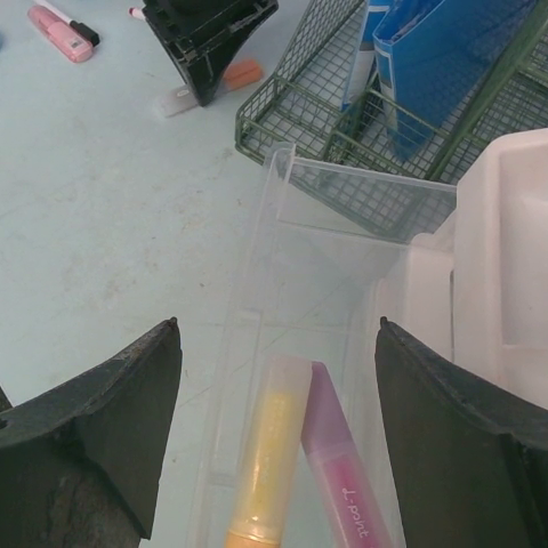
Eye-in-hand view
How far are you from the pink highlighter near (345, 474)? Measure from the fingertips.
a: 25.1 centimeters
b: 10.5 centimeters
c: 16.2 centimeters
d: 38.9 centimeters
b
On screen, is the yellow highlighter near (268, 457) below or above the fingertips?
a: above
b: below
b
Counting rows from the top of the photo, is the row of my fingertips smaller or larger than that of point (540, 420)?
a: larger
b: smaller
b
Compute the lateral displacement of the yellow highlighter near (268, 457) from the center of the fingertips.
left by 0.4 centimeters
